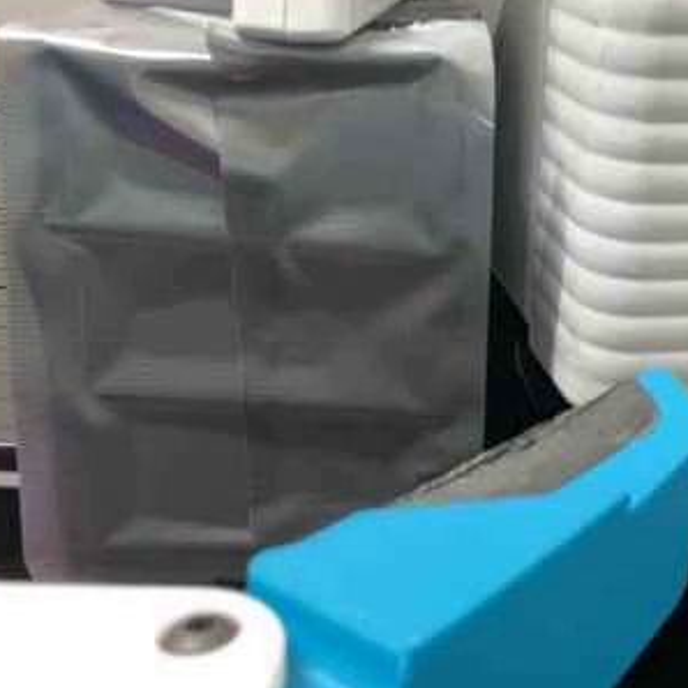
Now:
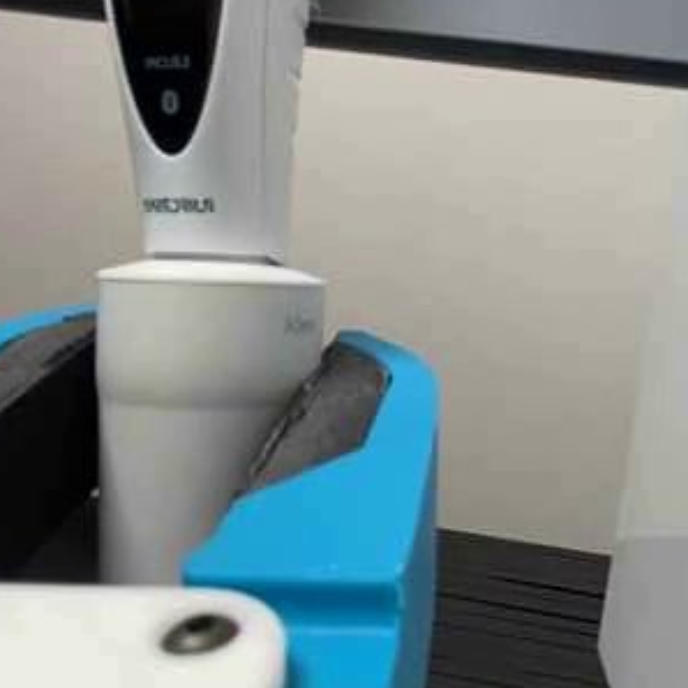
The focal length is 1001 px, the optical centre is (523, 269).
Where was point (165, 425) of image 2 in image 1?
out of view
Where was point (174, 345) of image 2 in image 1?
out of view
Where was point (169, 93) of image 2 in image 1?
out of view
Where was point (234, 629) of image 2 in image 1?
on the gripper
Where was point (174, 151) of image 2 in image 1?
out of view
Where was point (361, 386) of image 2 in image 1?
on the gripper
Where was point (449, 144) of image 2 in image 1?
out of view
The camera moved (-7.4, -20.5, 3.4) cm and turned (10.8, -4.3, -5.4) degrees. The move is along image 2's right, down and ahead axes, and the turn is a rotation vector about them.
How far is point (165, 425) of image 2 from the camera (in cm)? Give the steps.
Same point in image 1: out of view, so can't triangulate
Estimated depth ≈ 11.1 cm
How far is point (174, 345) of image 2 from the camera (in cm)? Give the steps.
Same point in image 1: out of view, so can't triangulate
Estimated depth ≈ 11.0 cm
